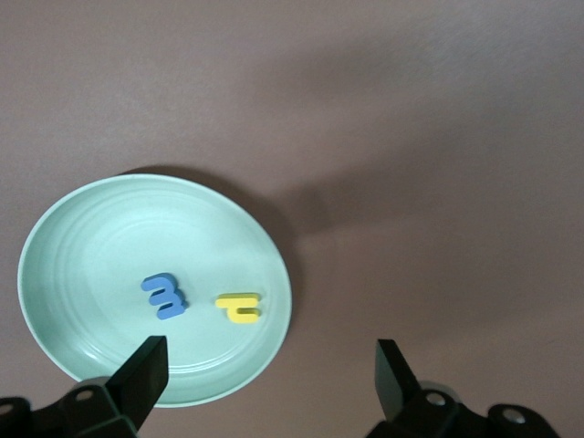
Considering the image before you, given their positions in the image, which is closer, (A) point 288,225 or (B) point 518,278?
(A) point 288,225

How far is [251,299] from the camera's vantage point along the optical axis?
28.3 centimetres

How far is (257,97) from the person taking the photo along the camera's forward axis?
246 mm

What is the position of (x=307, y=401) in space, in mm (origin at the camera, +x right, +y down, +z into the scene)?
(13, 171, 337)

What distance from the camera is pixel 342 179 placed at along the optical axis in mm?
268

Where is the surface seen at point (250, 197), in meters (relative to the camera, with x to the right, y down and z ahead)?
(-0.034, -0.019, 0.269)

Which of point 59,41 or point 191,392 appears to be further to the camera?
point 191,392

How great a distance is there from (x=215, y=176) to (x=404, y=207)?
14.8 cm

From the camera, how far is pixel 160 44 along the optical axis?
232mm

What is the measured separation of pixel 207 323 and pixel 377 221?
0.164 metres

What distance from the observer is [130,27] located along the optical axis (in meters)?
0.228

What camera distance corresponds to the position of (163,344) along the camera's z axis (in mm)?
149

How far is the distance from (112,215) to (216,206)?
0.080 metres

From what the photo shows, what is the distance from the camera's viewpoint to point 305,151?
0.260 m

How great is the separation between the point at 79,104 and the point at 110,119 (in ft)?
0.072

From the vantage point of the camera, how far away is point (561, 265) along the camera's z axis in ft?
0.995

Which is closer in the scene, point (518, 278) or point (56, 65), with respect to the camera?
point (56, 65)

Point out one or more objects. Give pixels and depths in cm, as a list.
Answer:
- blue e-like letter (166, 297): 28.1 cm
